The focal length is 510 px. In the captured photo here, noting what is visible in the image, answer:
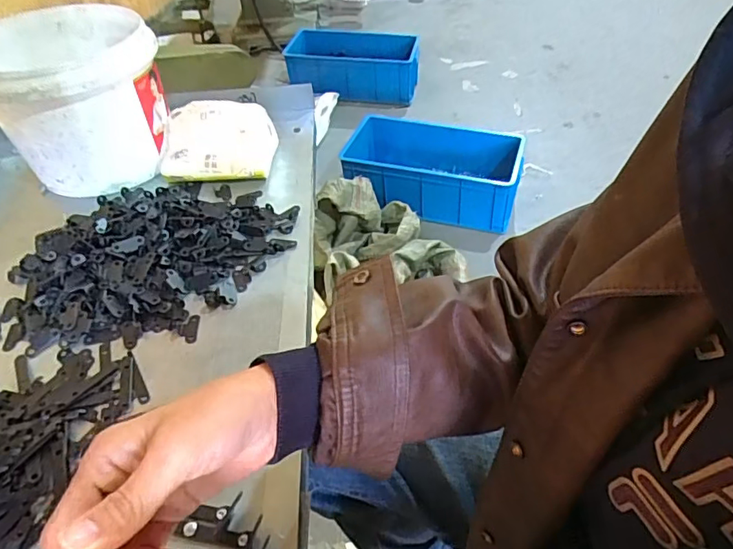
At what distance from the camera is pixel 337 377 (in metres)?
0.286

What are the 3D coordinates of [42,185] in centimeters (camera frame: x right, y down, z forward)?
(-37.6, -10.6, 62.7)

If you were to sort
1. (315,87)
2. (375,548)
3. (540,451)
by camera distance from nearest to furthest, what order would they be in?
(540,451) → (375,548) → (315,87)

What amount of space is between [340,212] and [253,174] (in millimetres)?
909

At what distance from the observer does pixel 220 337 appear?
1.521ft

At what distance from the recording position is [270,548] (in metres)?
0.342

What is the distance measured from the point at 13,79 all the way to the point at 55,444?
34.7 cm

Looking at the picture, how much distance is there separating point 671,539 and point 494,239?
155.8cm

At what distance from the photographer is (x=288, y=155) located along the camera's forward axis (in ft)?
2.150

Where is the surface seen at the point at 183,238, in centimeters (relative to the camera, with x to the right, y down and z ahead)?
(-18.2, -3.7, 53.1)

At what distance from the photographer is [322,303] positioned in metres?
1.432

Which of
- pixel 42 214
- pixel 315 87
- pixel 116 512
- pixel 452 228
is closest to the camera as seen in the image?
pixel 116 512

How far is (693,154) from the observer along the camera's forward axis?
0.638 feet

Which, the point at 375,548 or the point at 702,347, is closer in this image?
the point at 702,347

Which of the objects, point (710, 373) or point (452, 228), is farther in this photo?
point (452, 228)

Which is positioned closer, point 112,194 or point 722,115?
point 722,115

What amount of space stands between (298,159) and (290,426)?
43.5cm

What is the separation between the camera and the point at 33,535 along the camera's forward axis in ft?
1.186

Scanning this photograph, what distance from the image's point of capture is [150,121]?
23.80 inches

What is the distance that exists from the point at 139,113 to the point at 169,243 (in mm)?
171

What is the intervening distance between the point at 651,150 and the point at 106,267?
46.9 centimetres

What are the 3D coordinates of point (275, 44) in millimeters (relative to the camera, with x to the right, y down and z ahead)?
(-478, -1219, 2686)

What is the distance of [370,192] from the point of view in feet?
5.113
